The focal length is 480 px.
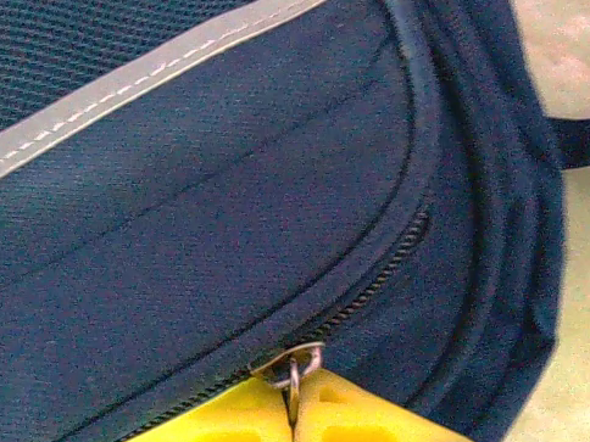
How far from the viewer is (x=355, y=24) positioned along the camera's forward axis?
0.380ft

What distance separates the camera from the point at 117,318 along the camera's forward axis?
0.307 feet

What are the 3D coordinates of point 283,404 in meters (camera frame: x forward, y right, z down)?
(0.079, -0.002, 0.030)

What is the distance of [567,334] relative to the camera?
192mm

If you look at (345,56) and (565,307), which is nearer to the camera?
(345,56)

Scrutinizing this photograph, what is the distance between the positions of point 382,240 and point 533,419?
5.15 inches

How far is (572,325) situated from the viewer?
0.19m

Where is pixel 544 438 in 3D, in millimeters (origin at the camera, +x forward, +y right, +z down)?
(186, 96, 84)

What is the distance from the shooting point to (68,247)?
97 millimetres

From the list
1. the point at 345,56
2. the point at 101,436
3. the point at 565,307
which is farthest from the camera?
the point at 565,307

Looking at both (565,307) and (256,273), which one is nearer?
(256,273)

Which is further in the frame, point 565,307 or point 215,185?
point 565,307

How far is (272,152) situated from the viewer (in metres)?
0.11

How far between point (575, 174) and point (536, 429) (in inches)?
4.12

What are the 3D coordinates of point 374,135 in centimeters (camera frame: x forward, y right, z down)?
(11.2, 1.9, -2.0)

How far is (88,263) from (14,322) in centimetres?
1.9

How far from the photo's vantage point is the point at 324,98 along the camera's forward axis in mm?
111

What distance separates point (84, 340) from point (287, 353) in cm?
4.1

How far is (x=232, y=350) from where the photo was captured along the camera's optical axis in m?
0.10

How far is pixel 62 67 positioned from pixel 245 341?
0.07 metres

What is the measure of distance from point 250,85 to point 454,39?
0.06 m

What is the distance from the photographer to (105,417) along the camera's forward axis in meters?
0.09

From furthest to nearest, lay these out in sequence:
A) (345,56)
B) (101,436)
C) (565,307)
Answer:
1. (565,307)
2. (345,56)
3. (101,436)
